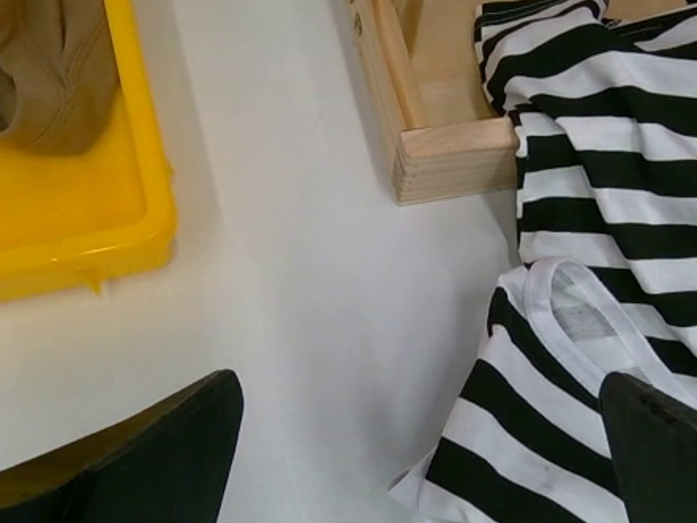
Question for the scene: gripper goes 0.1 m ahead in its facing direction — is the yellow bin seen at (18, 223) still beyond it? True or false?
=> True.
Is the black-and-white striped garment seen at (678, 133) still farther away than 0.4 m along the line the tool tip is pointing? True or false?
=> False.
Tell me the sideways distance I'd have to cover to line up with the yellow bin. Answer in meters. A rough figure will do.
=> 0.22 m to the left.
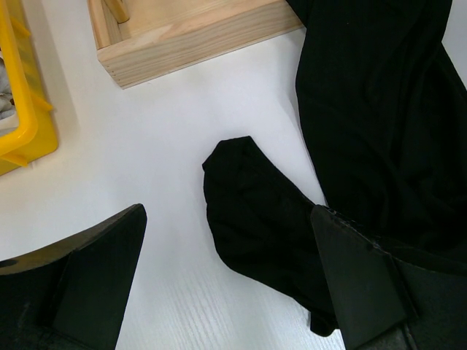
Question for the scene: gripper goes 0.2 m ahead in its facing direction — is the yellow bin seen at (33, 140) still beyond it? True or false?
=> False.
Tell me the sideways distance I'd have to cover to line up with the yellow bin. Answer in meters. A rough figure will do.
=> 0.21 m to the left.
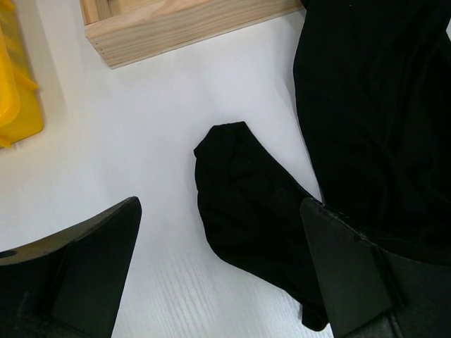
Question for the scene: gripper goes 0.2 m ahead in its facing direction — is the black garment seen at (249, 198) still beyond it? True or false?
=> False.
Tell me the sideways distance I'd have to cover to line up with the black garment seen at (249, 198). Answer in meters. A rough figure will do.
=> 0.02 m to the right.
